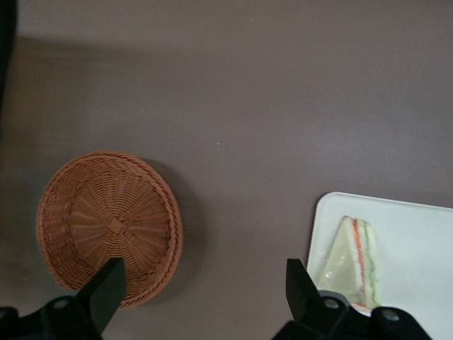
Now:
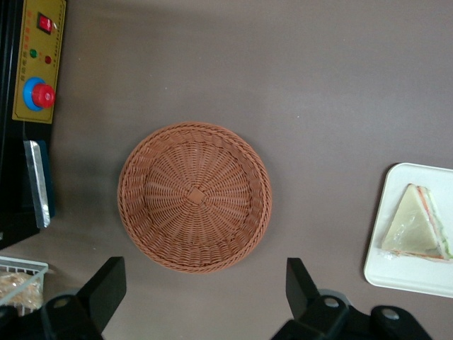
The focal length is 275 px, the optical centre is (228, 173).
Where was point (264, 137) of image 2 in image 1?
[185, 166]
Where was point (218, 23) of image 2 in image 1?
[139, 55]
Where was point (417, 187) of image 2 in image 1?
[354, 220]
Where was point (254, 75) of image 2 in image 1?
[173, 103]
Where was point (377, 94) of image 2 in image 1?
[300, 118]
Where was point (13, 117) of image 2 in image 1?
out of view
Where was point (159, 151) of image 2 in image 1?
[81, 179]
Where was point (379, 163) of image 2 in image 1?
[309, 193]
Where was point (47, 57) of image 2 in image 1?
out of view
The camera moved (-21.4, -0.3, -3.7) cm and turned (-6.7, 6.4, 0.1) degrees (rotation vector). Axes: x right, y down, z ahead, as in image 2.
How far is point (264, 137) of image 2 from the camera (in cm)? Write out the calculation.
In image 1: (185, 166)
Lens distortion: small
Corrected for the turn = (185, 166) rotated by (6.7, -6.4, -0.1) degrees = (152, 133)
Disparity in x = 152 - 264 = -112 px
Pixels from centre = 152 - 228 = -76 px
Depth = (focal length * move right - pixels from centre * move ahead) / disparity = (275 * (-21.4) - (-76) * (-3.7)) / (-112) = (-5885 - 281.2) / (-112) = -6166.2 / (-112) = 55.1 cm
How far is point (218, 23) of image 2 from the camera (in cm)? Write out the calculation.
In image 1: (139, 55)
Lens distortion: small
Corrected for the turn = (139, 55) rotated by (6.7, -6.4, -0.1) degrees = (96, 8)
Disparity in x = 96 - 218 = -122 px
Pixels from centre = 96 - 228 = -132 px
Depth = (focal length * move right - pixels from centre * move ahead) / disparity = (275 * (-21.4) - (-132) * (-3.7)) / (-122) = (-5885 - 488.4) / (-122) = -6373.4 / (-122) = 52.2 cm
